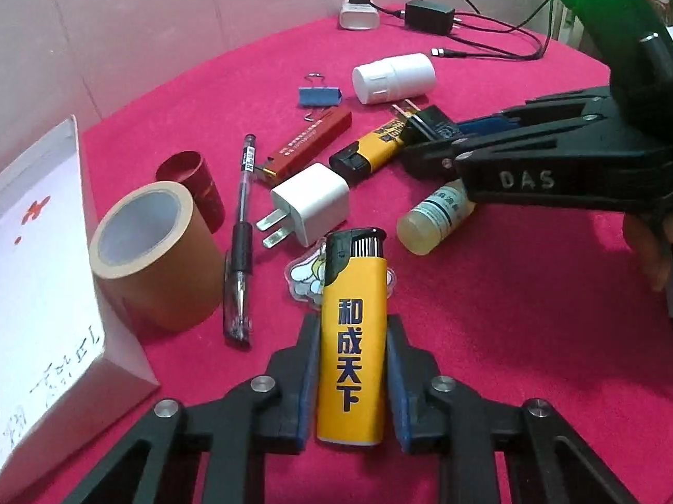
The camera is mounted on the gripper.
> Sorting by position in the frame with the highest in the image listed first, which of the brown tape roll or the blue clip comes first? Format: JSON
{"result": "the blue clip"}
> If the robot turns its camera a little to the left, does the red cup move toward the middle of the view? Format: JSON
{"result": "yes"}
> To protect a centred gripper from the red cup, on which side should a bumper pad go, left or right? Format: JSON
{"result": "left"}
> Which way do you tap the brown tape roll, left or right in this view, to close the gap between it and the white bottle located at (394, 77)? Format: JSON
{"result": "right"}
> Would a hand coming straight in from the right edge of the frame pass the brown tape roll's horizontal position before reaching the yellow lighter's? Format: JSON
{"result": "no"}
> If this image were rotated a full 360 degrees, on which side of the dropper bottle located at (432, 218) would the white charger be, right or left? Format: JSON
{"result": "left"}
